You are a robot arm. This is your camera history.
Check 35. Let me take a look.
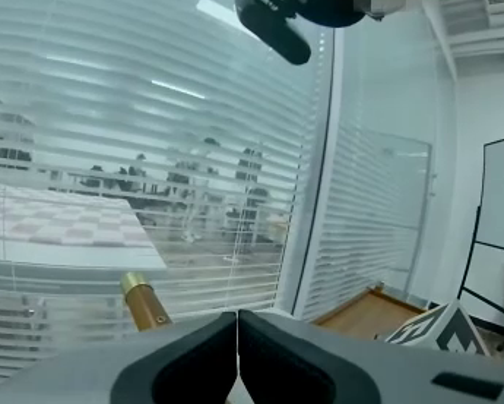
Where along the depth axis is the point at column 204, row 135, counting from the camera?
32.7 cm

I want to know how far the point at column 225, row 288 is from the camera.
40.2 cm

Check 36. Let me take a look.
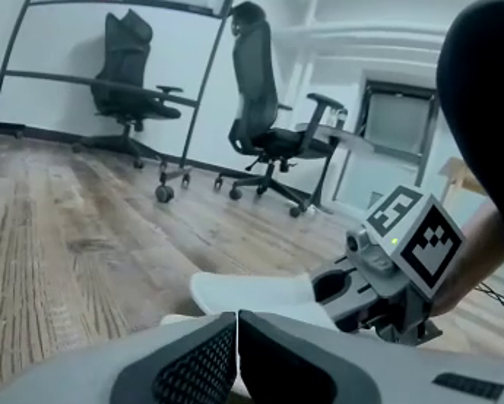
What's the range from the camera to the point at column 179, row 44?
164.6 cm

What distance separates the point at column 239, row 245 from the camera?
55.0 cm

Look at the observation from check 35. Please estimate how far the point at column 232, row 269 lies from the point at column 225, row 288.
4.0 cm

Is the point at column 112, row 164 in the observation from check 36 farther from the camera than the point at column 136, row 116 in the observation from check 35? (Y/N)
Y

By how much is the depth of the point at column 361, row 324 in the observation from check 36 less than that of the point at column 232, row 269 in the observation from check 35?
22.2 cm

